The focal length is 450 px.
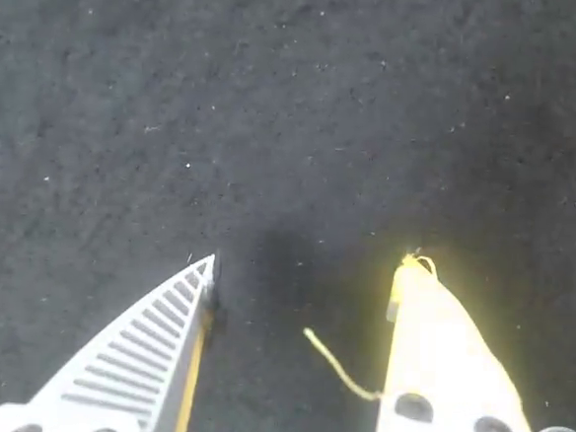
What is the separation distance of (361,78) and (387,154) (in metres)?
0.025

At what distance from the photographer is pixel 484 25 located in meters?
0.143

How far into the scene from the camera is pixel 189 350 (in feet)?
0.325

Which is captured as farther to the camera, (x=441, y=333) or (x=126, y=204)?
(x=126, y=204)

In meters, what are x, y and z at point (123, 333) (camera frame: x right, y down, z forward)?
(-0.035, 0.025, 0.095)

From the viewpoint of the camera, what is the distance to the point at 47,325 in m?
0.147

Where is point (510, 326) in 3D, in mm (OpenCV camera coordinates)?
(76, 38, 159)

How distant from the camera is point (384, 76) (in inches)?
5.61

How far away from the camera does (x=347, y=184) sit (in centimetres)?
14.7

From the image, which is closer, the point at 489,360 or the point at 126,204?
the point at 489,360

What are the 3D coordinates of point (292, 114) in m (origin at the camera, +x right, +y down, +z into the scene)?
(0.001, -0.032, 0.143)

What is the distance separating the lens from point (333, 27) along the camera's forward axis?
14.0 centimetres

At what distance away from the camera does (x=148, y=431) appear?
0.241 feet

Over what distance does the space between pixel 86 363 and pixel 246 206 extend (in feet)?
0.238

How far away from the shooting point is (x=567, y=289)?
0.518ft

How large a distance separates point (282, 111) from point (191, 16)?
40 millimetres

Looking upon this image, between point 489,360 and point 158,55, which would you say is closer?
point 489,360

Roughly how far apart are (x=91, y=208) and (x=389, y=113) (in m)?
0.101

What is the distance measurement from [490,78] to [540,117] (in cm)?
2.1

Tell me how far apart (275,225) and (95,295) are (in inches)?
2.54

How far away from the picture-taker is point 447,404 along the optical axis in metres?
0.079
